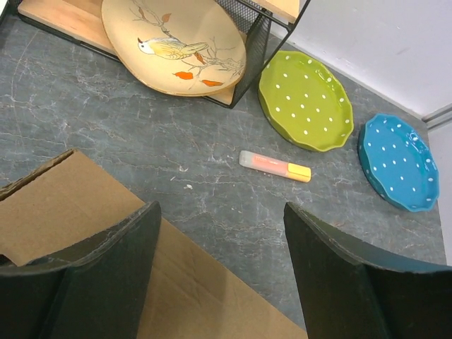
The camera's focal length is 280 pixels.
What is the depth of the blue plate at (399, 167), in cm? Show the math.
True span ≈ 19.5 cm
Opposite edges: (366, 122), (431, 208)
Span in the image = √((431 - 366)² + (208 - 122)²) = 108 px
Depth = focal length × true span / span in the image = 280 × 19.5 / 108 = 50.6 cm
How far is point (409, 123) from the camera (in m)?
0.61
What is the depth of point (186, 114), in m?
0.38
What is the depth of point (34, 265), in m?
0.07
